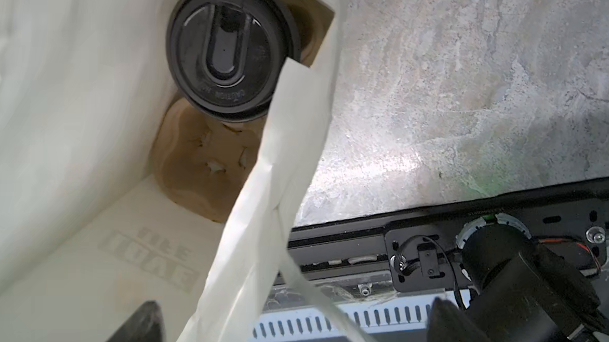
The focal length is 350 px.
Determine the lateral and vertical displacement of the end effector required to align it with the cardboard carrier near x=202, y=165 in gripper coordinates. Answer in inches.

Left 3.5in and down 4.1in.

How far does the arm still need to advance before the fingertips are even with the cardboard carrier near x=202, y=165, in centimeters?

About 23.3cm.

